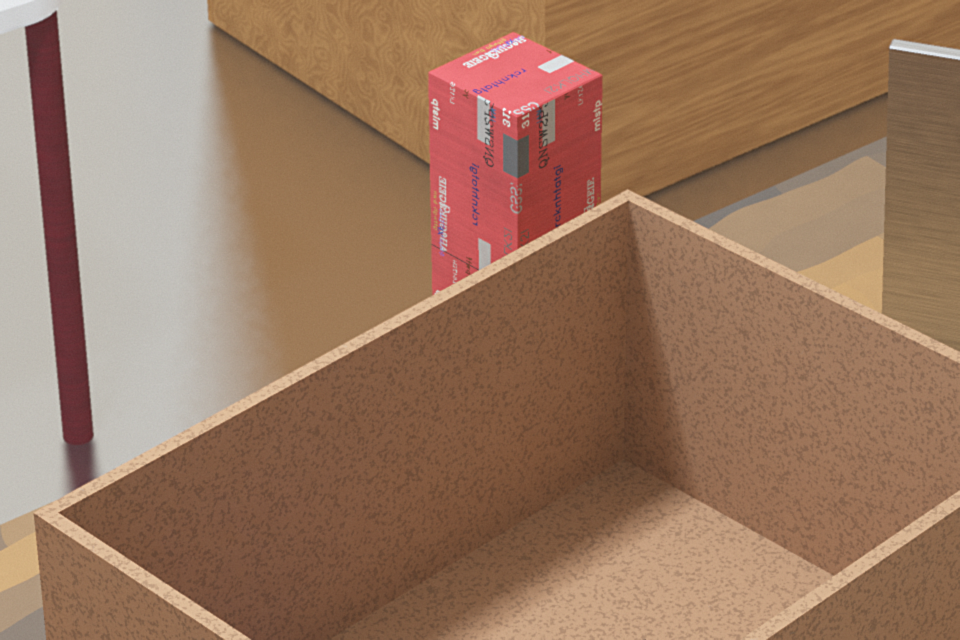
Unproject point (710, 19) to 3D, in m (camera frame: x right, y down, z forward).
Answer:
(0.227, -0.296, 3.286)

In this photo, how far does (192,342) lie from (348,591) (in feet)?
4.716

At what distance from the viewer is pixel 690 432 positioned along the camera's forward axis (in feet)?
5.888

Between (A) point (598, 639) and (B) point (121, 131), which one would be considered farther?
(B) point (121, 131)

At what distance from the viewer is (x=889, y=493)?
1.699 meters

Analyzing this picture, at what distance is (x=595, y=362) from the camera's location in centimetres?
179.1

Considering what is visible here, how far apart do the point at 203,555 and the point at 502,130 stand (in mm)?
309

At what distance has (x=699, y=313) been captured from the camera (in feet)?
5.741

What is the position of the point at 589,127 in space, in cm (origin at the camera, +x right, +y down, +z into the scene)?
(6.0, -10.5, 181.7)

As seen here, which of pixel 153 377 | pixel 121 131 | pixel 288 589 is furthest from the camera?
pixel 121 131

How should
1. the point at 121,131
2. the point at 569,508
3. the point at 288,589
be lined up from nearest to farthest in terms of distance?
the point at 288,589 < the point at 569,508 < the point at 121,131

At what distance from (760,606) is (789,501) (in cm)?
6.1

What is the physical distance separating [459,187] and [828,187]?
349mm

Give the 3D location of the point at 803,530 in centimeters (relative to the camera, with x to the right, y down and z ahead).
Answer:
(17.0, 11.1, 176.0)

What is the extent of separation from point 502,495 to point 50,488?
4.020ft

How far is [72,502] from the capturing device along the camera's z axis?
1.534 metres

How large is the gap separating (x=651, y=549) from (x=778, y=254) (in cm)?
31.2

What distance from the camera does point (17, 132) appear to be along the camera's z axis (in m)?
3.461

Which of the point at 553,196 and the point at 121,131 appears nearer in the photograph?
the point at 553,196

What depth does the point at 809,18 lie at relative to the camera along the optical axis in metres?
3.381

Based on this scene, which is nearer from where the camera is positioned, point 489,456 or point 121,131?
point 489,456

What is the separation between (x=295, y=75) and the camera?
3.547m

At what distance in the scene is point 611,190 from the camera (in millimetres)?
3304
